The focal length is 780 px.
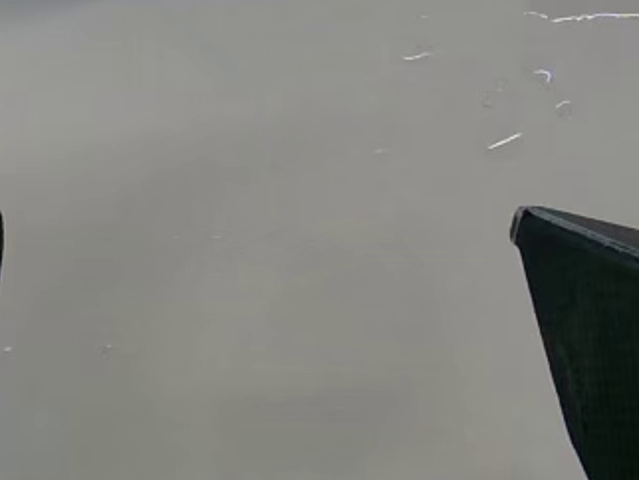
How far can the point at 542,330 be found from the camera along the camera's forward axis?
10.0 centimetres

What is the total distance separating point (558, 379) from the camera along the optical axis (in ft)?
0.312

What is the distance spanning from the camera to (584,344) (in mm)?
88

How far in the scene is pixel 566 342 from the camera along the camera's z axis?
3.64 inches

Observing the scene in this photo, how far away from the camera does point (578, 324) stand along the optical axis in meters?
0.089

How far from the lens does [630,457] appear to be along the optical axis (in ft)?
0.261
